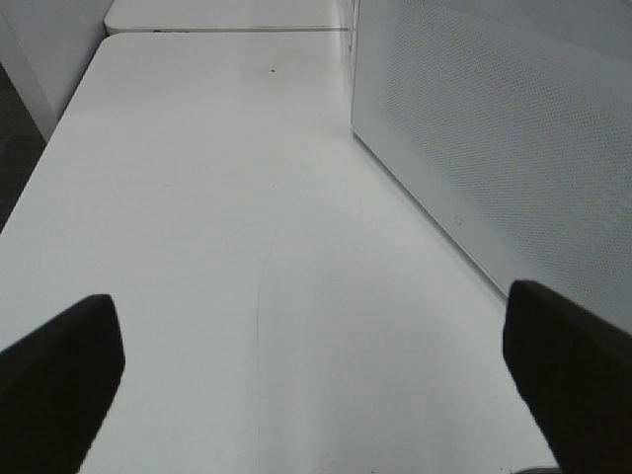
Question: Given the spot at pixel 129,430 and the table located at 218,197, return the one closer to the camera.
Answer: The closer one is the spot at pixel 129,430.

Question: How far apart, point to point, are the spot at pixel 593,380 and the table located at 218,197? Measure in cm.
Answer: 42.9 centimeters or so.

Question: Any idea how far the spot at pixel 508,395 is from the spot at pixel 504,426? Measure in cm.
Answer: Around 2.3 centimeters.

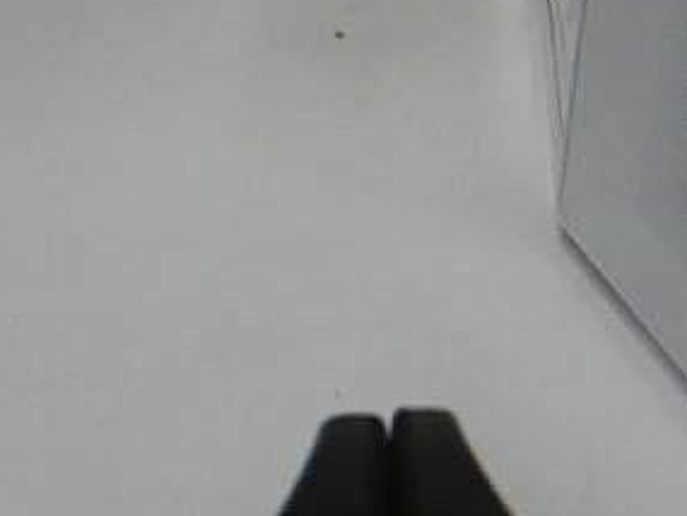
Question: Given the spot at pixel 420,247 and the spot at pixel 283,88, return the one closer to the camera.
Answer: The closer one is the spot at pixel 420,247.

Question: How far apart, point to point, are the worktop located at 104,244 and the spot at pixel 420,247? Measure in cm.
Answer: 12.8 centimeters or so.

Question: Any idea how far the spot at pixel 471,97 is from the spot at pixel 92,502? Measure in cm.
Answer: Around 24.8 centimeters.

